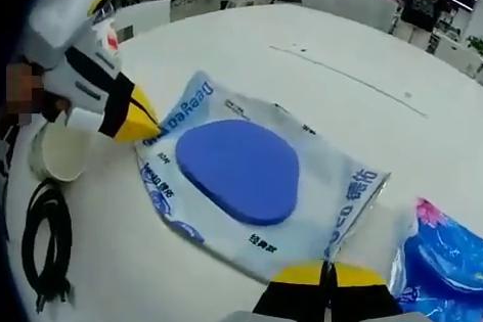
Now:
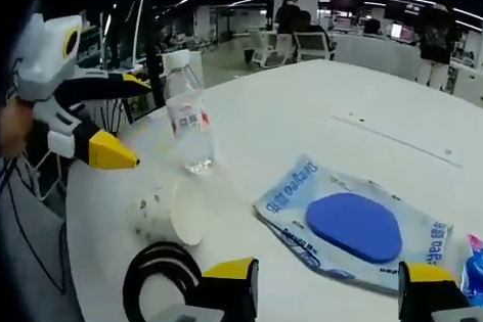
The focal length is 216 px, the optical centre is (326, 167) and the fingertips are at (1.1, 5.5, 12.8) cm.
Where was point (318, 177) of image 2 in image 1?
[212, 102]
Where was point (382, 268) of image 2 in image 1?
[255, 235]
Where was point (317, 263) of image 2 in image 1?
[167, 209]
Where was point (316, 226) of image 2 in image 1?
[183, 160]
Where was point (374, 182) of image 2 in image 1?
[281, 107]
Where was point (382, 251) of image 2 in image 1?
[263, 207]
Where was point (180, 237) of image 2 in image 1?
[49, 170]
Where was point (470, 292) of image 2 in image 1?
[409, 294]
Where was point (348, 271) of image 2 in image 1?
[198, 229]
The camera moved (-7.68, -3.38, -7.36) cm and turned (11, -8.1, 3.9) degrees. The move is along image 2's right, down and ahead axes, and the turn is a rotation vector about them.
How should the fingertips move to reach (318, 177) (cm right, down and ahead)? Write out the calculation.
Match in image 1: (212, 102)
Lens distortion: too large to triangulate
Depth by eye ≈ 28.1 cm
Right of the camera = (x - centre x) * depth / focal length = (318 - 326) * 28.1 / 216 = -1.0 cm
Down from the camera = (y - centre y) * depth / focal length = (177 - 167) * 28.1 / 216 = 1.3 cm
Offset = (right, down, depth) - fingertips = (-1.0, 1.3, 28.1) - (1.1, 5.5, 12.8) = (-2.1, -4.2, 15.3) cm
Between the fingers? no
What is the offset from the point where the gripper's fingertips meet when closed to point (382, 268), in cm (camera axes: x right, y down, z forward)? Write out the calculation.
Match in image 1: (255, 235)
Lens distortion: too large to triangulate
Depth by eye ≈ 19.1 cm
Right of the camera ≈ 5.5 cm
Down from the camera ≈ 9.9 cm
Offset = (right, down, depth) - fingertips = (5.5, 9.9, 19.1) - (1.1, 5.5, 12.8) = (4.4, 4.4, 6.3) cm
Between the fingers? no
